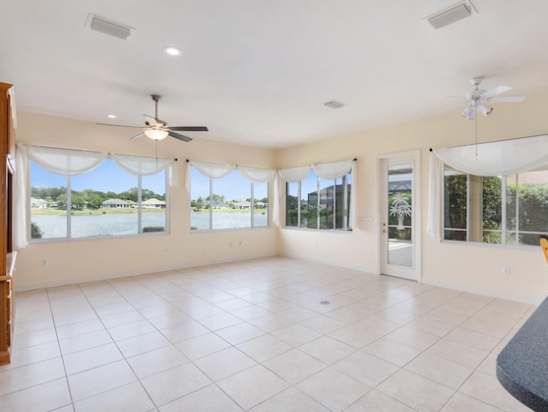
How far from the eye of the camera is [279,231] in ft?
26.9

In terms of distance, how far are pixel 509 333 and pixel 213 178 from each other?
19.5 ft

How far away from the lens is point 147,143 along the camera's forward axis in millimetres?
6168

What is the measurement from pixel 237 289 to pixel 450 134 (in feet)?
13.9

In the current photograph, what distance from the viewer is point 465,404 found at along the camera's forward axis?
2096 mm

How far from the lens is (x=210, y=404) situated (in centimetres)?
219

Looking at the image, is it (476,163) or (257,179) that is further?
(257,179)

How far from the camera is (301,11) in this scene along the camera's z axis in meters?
2.33

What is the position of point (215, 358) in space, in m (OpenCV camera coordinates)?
(-0.53, 1.39, 2.83)

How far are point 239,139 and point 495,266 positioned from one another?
5378 mm

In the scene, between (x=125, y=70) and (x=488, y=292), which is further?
(x=488, y=292)

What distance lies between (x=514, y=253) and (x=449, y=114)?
7.51 ft

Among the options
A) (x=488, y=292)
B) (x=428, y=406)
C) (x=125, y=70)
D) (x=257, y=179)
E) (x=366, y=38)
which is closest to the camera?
(x=428, y=406)

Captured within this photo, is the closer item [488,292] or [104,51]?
[104,51]

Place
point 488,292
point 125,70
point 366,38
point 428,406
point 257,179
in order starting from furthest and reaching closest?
1. point 257,179
2. point 488,292
3. point 125,70
4. point 366,38
5. point 428,406

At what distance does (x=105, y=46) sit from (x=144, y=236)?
3942mm

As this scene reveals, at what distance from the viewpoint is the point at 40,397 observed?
233 cm

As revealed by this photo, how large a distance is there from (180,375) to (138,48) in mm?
2949

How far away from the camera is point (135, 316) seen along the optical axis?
3870mm

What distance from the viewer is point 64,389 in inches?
95.2

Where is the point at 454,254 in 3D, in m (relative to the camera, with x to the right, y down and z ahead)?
(2.89, 0.78, 4.80)

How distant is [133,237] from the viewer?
6.05 metres

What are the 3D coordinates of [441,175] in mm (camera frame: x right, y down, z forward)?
(2771, -498, 4954)
